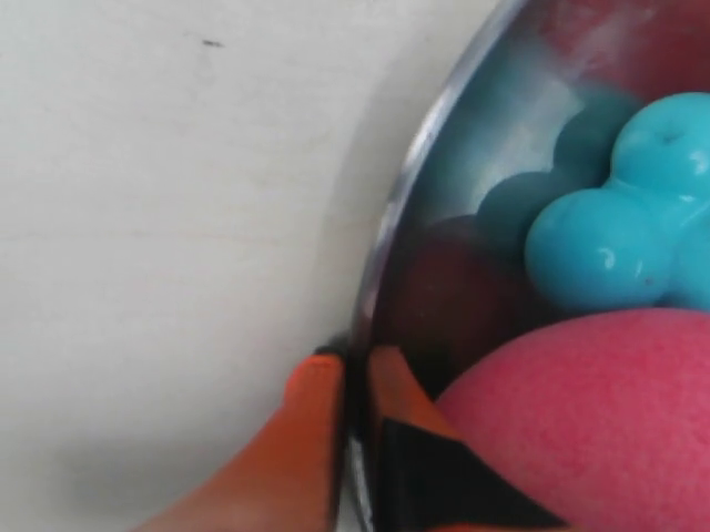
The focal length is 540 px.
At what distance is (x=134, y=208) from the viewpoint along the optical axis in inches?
4.03

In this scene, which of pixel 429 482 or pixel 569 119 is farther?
pixel 569 119

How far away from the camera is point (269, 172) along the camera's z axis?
0.108 meters

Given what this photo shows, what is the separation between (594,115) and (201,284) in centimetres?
9.4

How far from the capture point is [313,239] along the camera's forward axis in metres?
0.114

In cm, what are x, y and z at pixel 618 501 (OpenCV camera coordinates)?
(4.2, 4.1, 8.7)

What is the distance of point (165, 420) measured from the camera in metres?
0.115

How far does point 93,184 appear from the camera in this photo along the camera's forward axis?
0.326ft

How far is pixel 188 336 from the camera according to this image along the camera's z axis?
11.2 cm

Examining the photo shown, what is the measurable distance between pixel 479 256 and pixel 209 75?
0.069 metres

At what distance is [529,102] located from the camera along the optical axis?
0.120m

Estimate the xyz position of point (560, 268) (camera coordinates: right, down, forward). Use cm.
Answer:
(4.3, 0.6, 11.3)

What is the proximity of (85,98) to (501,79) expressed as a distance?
0.081 meters

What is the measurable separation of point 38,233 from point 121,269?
0.015 metres

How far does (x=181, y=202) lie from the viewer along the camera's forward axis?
0.105 metres

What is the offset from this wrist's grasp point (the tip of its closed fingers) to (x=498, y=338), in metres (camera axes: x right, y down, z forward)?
(0.033, -0.008, 0.012)

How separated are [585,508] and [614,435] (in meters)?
0.012

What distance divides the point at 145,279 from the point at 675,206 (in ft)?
0.350

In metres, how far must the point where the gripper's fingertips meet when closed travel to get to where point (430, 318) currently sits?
0.022

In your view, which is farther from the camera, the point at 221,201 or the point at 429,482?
the point at 221,201

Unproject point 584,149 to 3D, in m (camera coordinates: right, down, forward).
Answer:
(0.053, -0.021, 0.126)

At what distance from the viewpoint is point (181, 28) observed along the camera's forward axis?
0.097 metres

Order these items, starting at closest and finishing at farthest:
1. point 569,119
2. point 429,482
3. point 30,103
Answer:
point 429,482
point 30,103
point 569,119

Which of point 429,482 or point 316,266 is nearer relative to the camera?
point 429,482

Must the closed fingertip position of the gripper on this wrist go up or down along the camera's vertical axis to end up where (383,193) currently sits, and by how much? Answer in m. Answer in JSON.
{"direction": "up", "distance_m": 0.042}

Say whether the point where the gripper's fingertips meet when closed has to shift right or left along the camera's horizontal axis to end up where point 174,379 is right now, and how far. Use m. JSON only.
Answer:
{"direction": "left", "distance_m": 0.038}

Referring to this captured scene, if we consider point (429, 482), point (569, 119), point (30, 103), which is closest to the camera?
point (429, 482)
